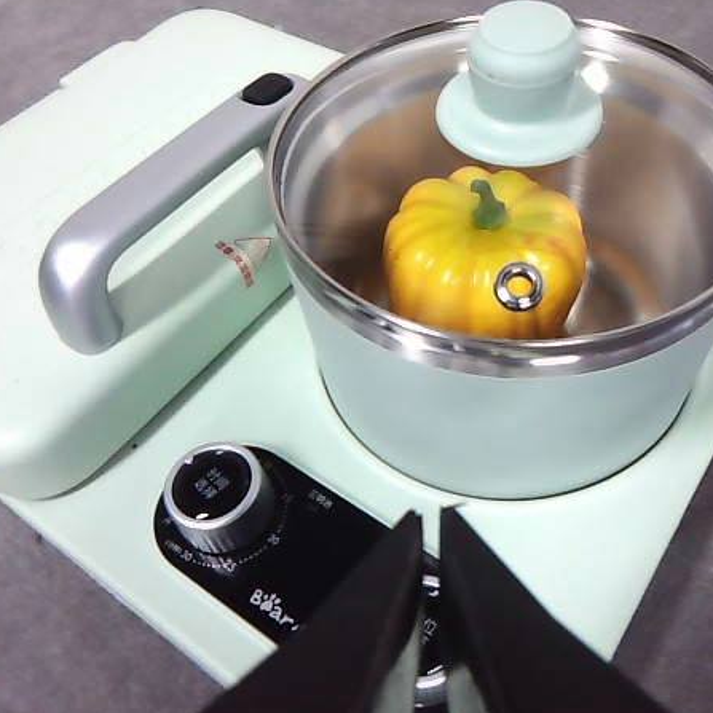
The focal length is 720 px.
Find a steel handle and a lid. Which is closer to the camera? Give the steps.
Steel handle: at (104, 252), depth ≈ 24.4 cm
Lid: at (523, 189), depth ≈ 28.0 cm
Compare the depths: 24.4 < 28.0
Closer to the camera: steel handle
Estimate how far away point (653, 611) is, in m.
0.288
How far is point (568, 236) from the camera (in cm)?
26.6
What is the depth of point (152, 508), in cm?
26.3
